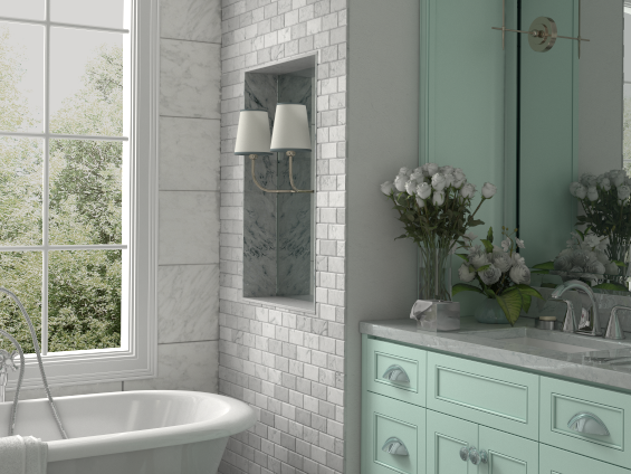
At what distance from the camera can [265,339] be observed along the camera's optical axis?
4603 millimetres

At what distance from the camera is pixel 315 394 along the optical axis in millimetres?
4206

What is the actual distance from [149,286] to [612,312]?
7.51 feet

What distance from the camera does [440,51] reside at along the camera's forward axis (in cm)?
412

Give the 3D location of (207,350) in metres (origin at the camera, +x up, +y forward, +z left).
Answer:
(-0.57, 5.02, 0.54)

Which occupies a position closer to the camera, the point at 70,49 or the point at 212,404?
the point at 212,404

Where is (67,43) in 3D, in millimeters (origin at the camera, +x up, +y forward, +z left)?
(1904, 9733, 2432)

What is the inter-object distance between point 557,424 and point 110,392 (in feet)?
7.29

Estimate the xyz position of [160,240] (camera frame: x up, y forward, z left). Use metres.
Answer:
(-0.02, 4.88, 0.76)

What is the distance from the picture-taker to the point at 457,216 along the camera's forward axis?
3.88 metres

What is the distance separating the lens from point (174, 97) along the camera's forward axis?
489 centimetres

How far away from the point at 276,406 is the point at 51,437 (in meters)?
0.98

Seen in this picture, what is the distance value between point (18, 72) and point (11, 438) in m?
6.67

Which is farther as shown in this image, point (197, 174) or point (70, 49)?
point (70, 49)

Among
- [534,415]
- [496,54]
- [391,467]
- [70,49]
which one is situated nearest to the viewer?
[534,415]

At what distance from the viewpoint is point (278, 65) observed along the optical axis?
4.52 meters

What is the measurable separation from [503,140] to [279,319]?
1275 millimetres

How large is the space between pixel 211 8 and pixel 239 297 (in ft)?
4.79

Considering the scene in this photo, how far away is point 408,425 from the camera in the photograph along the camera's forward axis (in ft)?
12.3

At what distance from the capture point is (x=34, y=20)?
456cm

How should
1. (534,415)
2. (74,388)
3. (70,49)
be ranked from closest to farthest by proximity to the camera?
1. (534,415)
2. (74,388)
3. (70,49)

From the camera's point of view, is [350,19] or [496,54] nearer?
[350,19]

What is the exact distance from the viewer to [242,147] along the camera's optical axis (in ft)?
14.9
